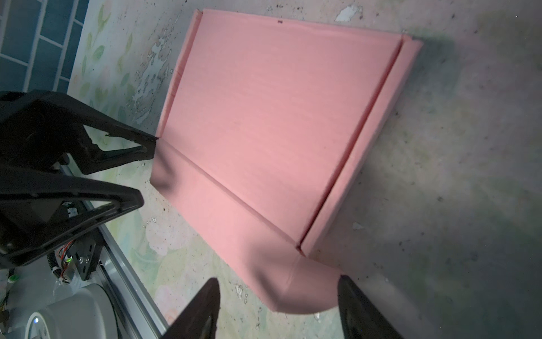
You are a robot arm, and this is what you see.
camera to the point at (357, 152) distance pls
86 millimetres
Which object has the greater depth, the point at (160, 28) or the point at (221, 34)?
The point at (160, 28)
Given the point at (241, 16) and the point at (502, 116), return the one farther from the camera.
The point at (241, 16)
So how far is the point at (357, 152) from the point at (241, 16)?
113 millimetres
In this image, is the point at (473, 273) over 200 millimetres away from the camera?
No
is the camera less than 71 millimetres away from the point at (188, 149)
No
